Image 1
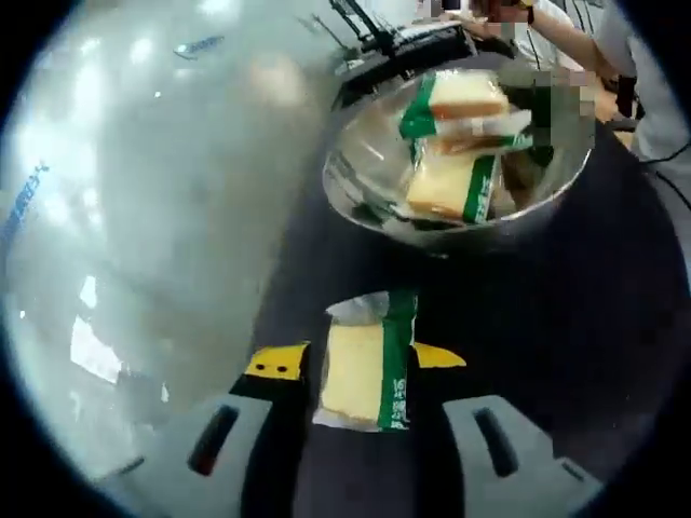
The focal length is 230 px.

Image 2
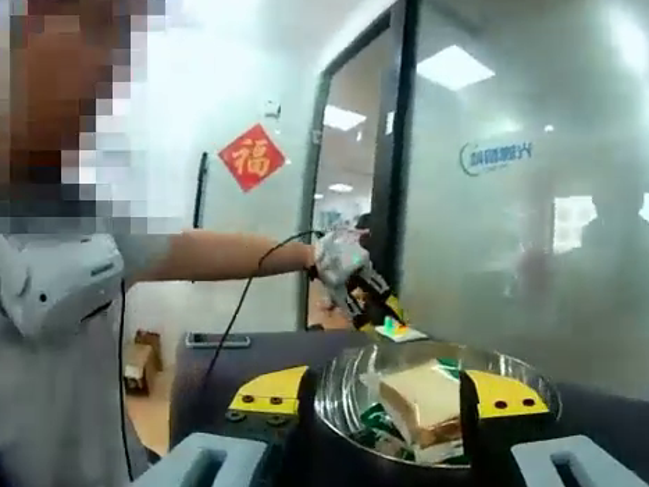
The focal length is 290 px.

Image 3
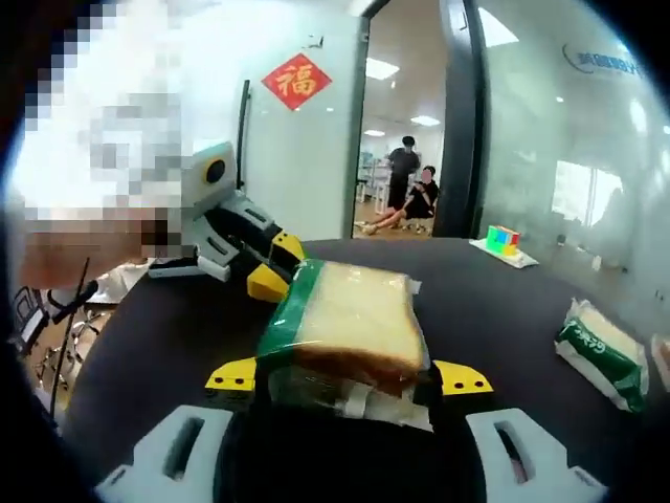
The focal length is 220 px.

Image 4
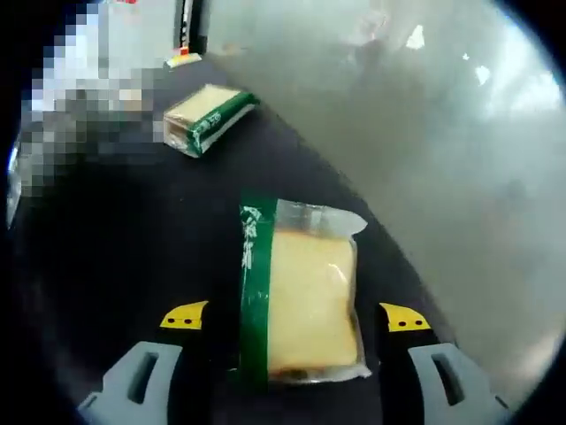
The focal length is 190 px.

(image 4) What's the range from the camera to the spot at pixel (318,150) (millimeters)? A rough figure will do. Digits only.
256
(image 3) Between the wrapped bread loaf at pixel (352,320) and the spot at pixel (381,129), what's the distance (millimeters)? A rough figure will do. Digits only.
3302
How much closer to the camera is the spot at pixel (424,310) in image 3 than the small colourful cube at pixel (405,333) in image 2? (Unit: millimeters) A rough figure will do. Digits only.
625
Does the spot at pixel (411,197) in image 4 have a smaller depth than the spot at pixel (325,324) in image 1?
yes
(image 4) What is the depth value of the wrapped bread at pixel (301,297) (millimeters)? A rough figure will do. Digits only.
116
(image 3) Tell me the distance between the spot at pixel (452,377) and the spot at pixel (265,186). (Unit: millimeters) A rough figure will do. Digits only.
1356
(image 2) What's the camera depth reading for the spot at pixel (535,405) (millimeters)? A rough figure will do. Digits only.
62
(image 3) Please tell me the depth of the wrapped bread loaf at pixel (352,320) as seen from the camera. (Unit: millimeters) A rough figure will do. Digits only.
83
